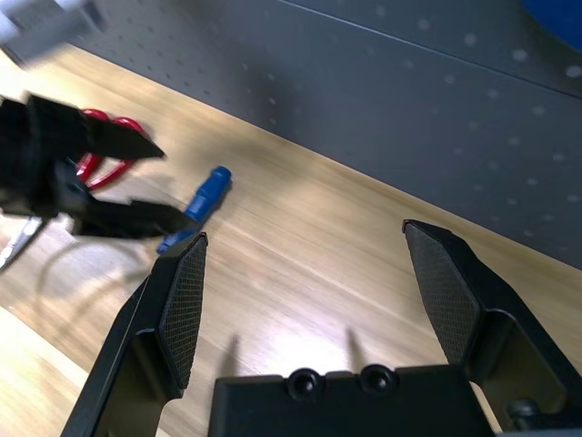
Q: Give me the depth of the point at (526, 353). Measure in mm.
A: Somewhere near 71 millimeters.
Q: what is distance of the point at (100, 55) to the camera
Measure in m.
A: It's roughly 0.401 meters from the lens.
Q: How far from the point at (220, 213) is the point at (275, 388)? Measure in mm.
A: Straight line: 247 millimeters.
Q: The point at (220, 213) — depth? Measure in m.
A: Roughly 0.302 meters from the viewpoint.
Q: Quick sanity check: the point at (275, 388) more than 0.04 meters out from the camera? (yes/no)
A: yes
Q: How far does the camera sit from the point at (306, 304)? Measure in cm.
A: 27.0 centimeters from the camera.
